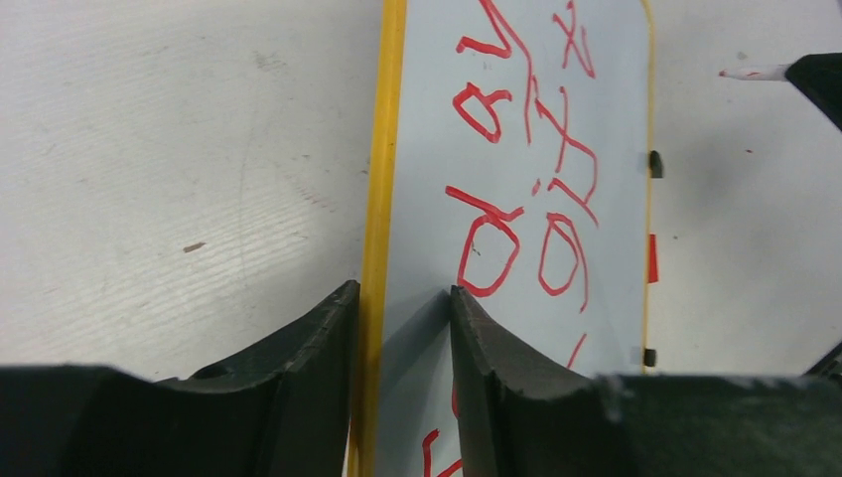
[INFO] the marker seen at (772, 72) left-right offset: Right by 8.3 inches
[INFO] measured depth of the marker seen at (772, 72): 9.8 inches
